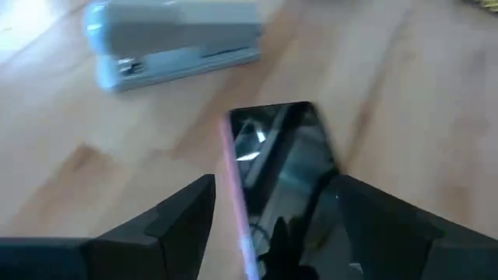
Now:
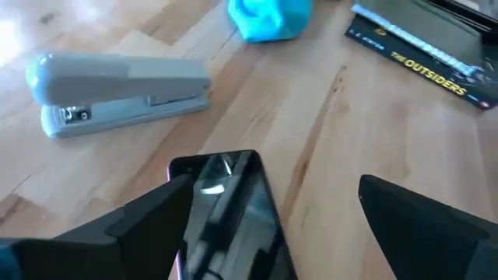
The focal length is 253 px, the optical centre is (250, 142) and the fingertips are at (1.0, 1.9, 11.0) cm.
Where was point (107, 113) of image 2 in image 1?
[161, 65]
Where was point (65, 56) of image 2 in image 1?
[119, 3]
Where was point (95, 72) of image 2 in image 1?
[151, 18]
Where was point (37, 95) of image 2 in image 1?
[96, 44]
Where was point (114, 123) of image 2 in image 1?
[168, 75]
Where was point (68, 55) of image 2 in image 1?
[123, 0]
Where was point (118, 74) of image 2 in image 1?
[174, 19]
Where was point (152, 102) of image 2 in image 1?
[204, 53]
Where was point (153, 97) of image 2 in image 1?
[206, 47]
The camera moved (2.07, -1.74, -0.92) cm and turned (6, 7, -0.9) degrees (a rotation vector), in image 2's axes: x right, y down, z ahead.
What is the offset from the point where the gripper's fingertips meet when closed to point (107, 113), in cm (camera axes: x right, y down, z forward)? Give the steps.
In image 1: (161, 65)
Lens distortion: small
Without the rotation = (161, 65) rotated by (-6, -7, 0.9) degrees = (129, 88)
Disparity in y = 88 - 113 = -25 px
Pixels from centre = 88 - 142 = -54 px
Depth = (focal length × move down - pixels from centre × move ahead) / disparity = (253 × (-1.74) - (-54) × (-0.92)) / (-25) = (-440.22 - 49.68) / (-25) = -489.9 / (-25) = 19.6 cm
Right of the camera = (x - centre x) × depth / focal length = (107 - 250) × 19.6 / 253 = -11.1 cm
Down from the camera = (y - centre y) × depth / focal length = (113 - 142) × 19.6 / 253 = -2.2 cm
From the fingertips = (right, down, depth) - fingertips = (-11.1, -2.2, 19.6) - (1.0, 1.9, 11.0) = (-12.1, -4.1, 8.6) cm
Would closing now pinch that exact spot? no
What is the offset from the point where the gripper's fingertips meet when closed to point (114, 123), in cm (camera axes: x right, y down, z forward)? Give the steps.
In image 1: (168, 75)
Lens distortion: small
Without the rotation = (168, 75) rotated by (-6, -7, 0.9) degrees = (135, 99)
Disparity in y = 99 - 123 = -24 px
Pixels from centre = 99 - 142 = -43 px
Depth = (focal length × move down - pixels from centre × move ahead) / disparity = (253 × (-1.74) - (-43) × (-0.92)) / (-24) = (-440.22 - 39.56) / (-24) = -479.78 / (-24) = 20.0 cm
Right of the camera = (x - centre x) × depth / focal length = (114 - 250) × 20.0 / 253 = -10.8 cm
Down from the camera = (y - centre y) × depth / focal length = (123 - 142) × 20.0 / 253 = -1.5 cm
From the fingertips = (right, down, depth) - fingertips = (-10.8, -1.5, 20.0) - (1.0, 1.9, 11.0) = (-11.8, -3.4, 9.0) cm
Would closing now pinch that exact spot? no
